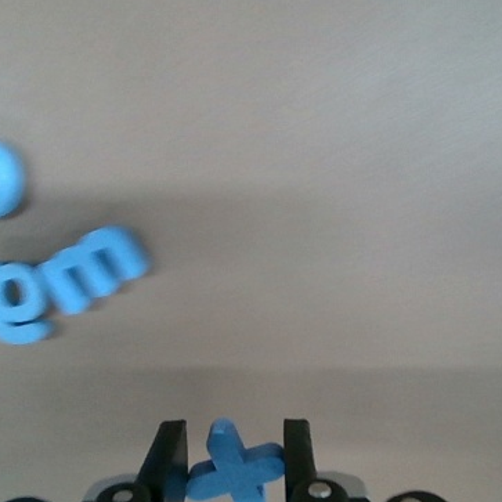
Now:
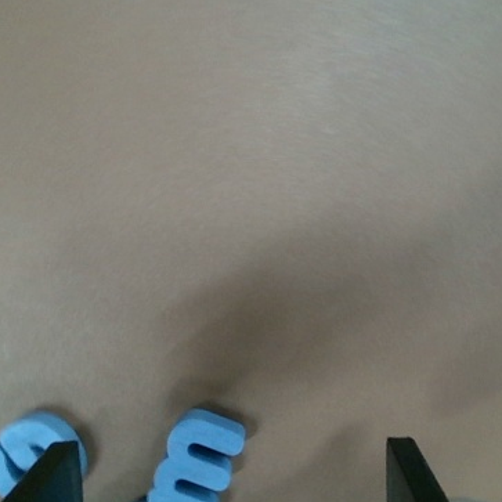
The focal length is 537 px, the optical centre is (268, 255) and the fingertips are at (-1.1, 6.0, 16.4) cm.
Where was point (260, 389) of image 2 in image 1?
[177, 248]
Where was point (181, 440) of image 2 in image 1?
[94, 242]
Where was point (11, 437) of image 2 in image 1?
out of view
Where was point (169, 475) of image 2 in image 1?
[69, 259]
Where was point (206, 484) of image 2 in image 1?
[89, 286]
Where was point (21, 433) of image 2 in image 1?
out of view
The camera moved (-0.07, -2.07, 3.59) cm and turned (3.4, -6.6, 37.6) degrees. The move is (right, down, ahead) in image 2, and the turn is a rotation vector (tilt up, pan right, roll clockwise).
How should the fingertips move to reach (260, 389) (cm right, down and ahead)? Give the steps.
Match in image 1: (177, 248)
Lens distortion: small
Corrected for the turn = (177, 248) rotated by (-3.4, 6.6, -37.6) degrees = (260, 315)
Parallax in y = 315 - 389 = -74 px
Pixels from centre = 315 - 255 = 60 px
Depth = (focal length * move down - pixels from centre * move ahead) / parallax = (537 * (-2.07) - 60 * 3.59) / (-74) = (-1111.59 - 215.4) / (-74) = -1326.99 / (-74) = 17.9 cm
Right of the camera = (x - centre x) * depth / focal length = (260 - 268) * 17.9 / 537 = -0.3 cm
Down from the camera = (y - centre y) * depth / focal length = (389 - 255) * 17.9 / 537 = 4.5 cm
Offset = (right, down, depth) - fingertips = (-0.3, 4.5, 17.9) - (-1.1, 6.0, 16.4) = (0.8, -1.5, 1.5) cm
Between the fingers? no
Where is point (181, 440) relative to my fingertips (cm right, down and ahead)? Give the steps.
Match in image 1: (94, 242)
Lens distortion: small
Corrected for the turn = (94, 242) rotated by (-3.4, 6.6, -37.6) degrees = (192, 359)
Parallax in y = 359 - 440 = -81 px
Pixels from centre = 359 - 255 = 104 px
Depth = (focal length * move down - pixels from centre * move ahead) / parallax = (537 * (-2.07) - 104 * 3.59) / (-81) = (-1111.59 - 373.36) / (-81) = -1484.95 / (-81) = 18.3 cm
Right of the camera = (x - centre x) * depth / focal length = (181 - 268) * 18.3 / 537 = -3.0 cm
Down from the camera = (y - centre y) * depth / focal length = (440 - 255) * 18.3 / 537 = 6.3 cm
Offset = (right, down, depth) - fingertips = (-3.0, 6.3, 18.3) - (-1.1, 6.0, 16.4) = (-1.9, 0.3, 1.9) cm
Between the fingers? no
